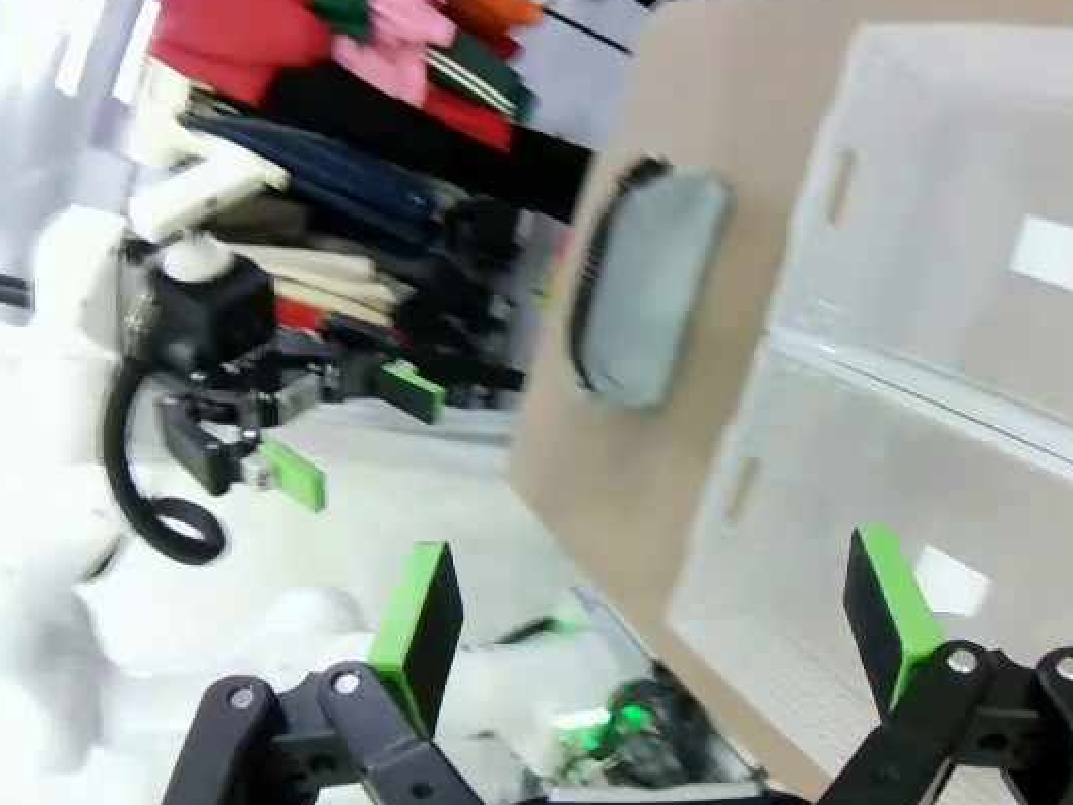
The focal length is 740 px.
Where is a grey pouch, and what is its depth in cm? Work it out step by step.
Pixel: (651, 246)
Opposite edges: (603, 399), (675, 170)
Apparent span = √((675 - 603)² + (399 - 170)²) = 240 px
Physical span ≈ 20.5 cm
Distance = focal length × physical span / apparent span = 740 × 20.5 / 240 = 63.2 cm
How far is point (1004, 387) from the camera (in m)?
0.395
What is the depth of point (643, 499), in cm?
65.6
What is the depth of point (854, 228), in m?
0.470
